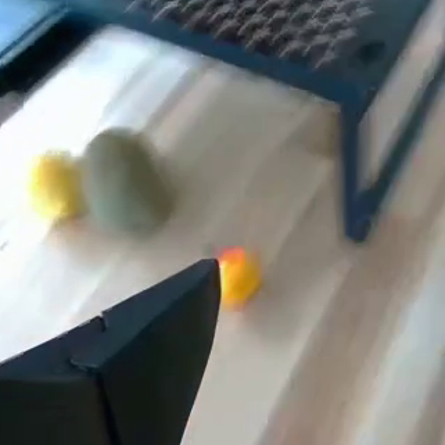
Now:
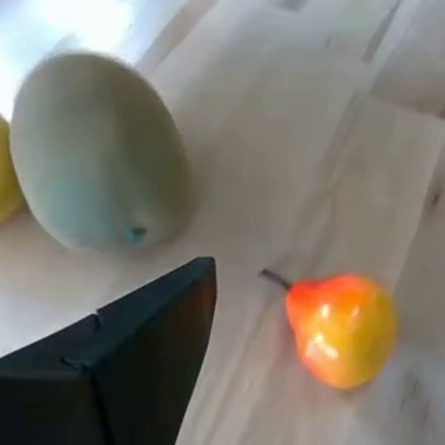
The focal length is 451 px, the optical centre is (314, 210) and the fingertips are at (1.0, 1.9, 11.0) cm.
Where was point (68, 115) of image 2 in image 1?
[105, 167]
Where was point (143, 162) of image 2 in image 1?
[141, 191]
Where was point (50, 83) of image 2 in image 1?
[98, 151]
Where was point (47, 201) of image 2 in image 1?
[97, 207]
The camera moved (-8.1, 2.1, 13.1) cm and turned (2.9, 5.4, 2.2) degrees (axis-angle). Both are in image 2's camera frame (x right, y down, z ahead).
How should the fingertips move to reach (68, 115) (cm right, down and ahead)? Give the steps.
Match in image 1: (105, 167)
Lens distortion: small
Without the rotation = (105, 167) rotated by (-2.9, -5.4, -2.2) degrees = (50, 198)
Disparity in y = 198 - 115 = 83 px
Pixels from centre = 198 - 210 = -12 px
Depth = (focal length * move down - pixels from centre * move ahead) / disparity = (451 * 2.1 - (-12) * 13.1) / 83 = (947.1 - (-157.2)) / 83 = 1104.3 / 83 = 13.3 cm
Right of the camera = (x - centre x) * depth / focal length = (68 - 314) * 13.3 / 451 = -7.3 cm
Down from the camera = (y - centre y) * depth / focal length = (115 - 210) * 13.3 / 451 = -2.8 cm
From the fingertips = (right, down, depth) - fingertips = (-7.3, -2.8, 13.3) - (1.0, 1.9, 11.0) = (-8.3, -4.7, 2.3) cm
If I closed now, would that point be between the fingertips? no
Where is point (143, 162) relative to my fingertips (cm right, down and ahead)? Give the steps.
Match in image 1: (141, 191)
Lens distortion: small
Without the rotation = (141, 191) rotated by (-2.9, -5.4, -2.2) degrees = (90, 221)
Disparity in y = 221 - 162 = 59 px
Pixels from centre = 221 - 210 = 11 px
Depth = (focal length * move down - pixels from centre * move ahead) / disparity = (451 * 2.1 - 11 * 13.1) / 59 = (947.1 - 144.1) / 59 = 803 / 59 = 13.6 cm
Right of the camera = (x - centre x) * depth / focal length = (143 - 314) * 13.6 / 451 = -5.2 cm
Down from the camera = (y - centre y) * depth / focal length = (162 - 210) * 13.6 / 451 = -1.4 cm
From the fingertips = (right, down, depth) - fingertips = (-5.2, -1.4, 13.6) - (1.0, 1.9, 11.0) = (-6.2, -3.3, 2.6) cm
If I closed now, would that point be between the fingertips? no
